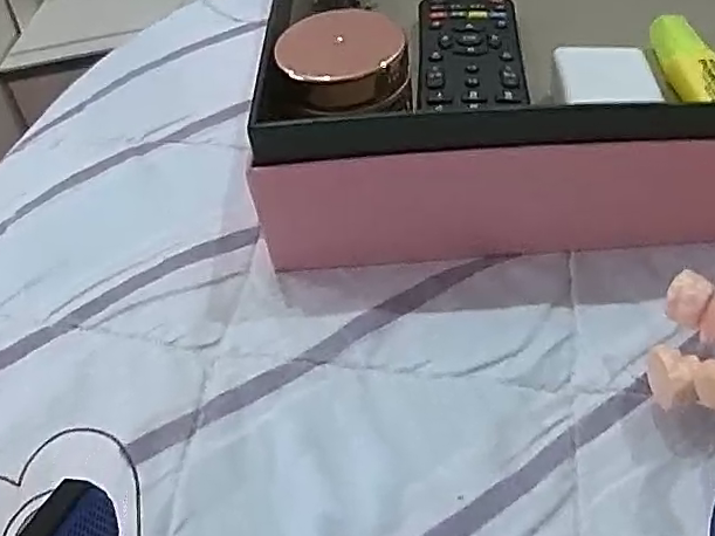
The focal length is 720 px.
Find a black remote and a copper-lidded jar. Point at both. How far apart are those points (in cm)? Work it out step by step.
Black remote: at (467, 33), depth: about 29.7 cm
Copper-lidded jar: at (343, 59), depth: about 22.4 cm
Offset across the image: about 5.8 cm
Depth offset = 29.7 - 22.4 = 7.3 cm
Total distance = sqrt(offset across the image^2 + depth offset^2) = sqrt(5.8^2 + 7.3^2) = 9.3 cm
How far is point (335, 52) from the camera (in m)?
0.227
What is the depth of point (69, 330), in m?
0.223
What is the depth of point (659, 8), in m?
0.339
